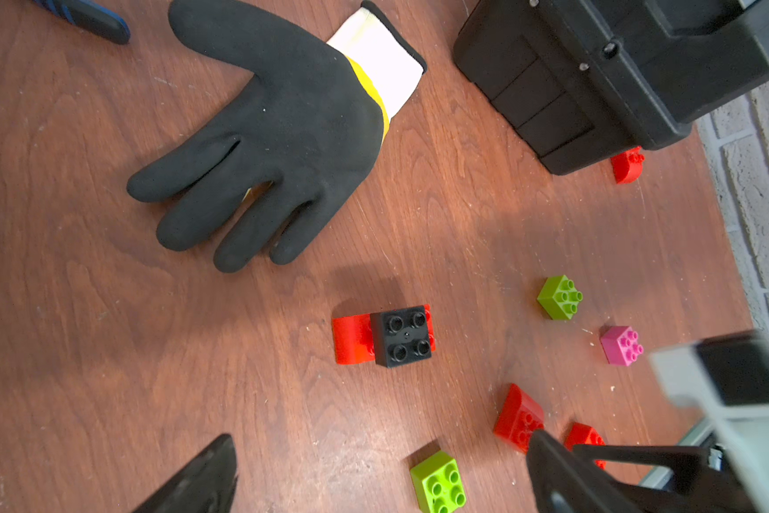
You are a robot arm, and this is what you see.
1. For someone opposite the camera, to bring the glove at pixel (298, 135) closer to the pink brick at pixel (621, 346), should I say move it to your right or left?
Left.
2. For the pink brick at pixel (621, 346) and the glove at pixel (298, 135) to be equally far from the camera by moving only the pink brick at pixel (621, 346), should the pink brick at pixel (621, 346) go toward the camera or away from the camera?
Toward the camera.
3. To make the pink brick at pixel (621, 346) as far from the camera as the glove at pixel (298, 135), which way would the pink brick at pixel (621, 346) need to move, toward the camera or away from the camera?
Toward the camera.
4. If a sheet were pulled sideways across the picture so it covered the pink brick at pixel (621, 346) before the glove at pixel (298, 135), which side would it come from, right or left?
Right.
